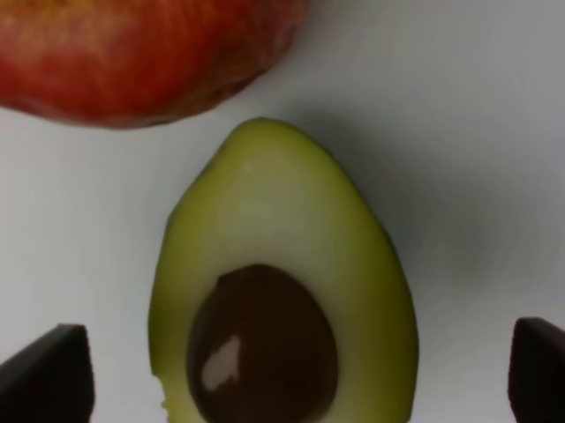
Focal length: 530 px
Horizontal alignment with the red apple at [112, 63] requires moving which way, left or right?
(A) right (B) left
B
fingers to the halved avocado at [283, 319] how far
12mm
